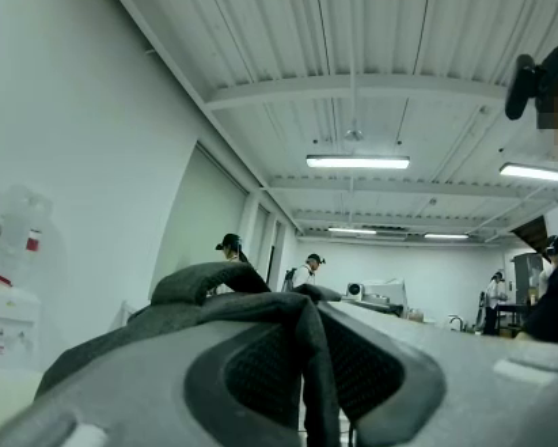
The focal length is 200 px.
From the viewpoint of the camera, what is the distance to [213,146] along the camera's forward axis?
2.45 metres

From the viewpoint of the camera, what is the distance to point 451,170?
7.686 ft

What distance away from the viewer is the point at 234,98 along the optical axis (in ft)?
5.88

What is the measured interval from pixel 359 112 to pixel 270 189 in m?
2.17

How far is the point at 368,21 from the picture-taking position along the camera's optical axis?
96.0 centimetres

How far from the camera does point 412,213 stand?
3939 mm

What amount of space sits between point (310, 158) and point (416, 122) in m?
1.28

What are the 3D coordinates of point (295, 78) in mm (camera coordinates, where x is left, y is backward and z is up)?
(-117, -1614, 1334)

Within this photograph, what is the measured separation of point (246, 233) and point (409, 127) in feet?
9.49

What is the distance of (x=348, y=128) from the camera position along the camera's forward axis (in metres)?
2.12

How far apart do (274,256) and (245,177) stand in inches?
85.33

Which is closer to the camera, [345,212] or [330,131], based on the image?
[330,131]

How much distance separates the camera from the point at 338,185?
329.4 centimetres

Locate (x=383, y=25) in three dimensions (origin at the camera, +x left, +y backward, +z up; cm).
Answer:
(-70.2, -95.4, 142.0)

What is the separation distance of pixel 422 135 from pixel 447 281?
4108 mm

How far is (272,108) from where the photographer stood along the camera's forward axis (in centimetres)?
205.9

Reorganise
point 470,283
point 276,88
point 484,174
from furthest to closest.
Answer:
point 470,283
point 484,174
point 276,88

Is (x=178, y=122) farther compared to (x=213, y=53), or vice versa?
(x=178, y=122)

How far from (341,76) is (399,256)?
4.42 metres

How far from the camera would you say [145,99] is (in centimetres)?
145.1

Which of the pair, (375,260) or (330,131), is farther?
(375,260)

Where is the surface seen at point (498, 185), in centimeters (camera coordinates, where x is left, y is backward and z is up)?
(-376.5, -230.7, 58.8)

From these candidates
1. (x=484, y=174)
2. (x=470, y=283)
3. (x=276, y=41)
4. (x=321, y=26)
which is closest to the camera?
(x=321, y=26)
